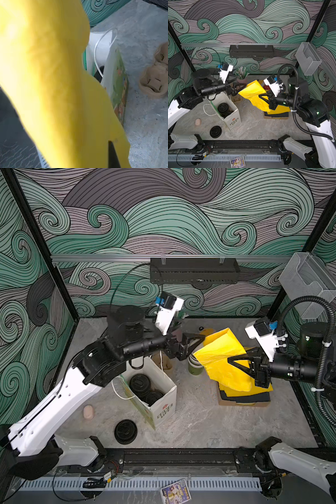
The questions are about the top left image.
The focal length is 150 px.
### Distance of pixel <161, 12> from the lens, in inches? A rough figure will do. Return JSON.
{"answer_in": 29}

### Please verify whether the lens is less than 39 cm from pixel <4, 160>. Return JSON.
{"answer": false}

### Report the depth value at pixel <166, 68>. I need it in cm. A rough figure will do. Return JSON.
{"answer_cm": 50}

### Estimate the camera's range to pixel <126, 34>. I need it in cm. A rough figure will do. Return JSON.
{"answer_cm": 74}

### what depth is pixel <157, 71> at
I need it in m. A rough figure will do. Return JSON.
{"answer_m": 0.52}

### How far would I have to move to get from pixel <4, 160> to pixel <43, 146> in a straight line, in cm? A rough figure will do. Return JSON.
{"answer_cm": 70}

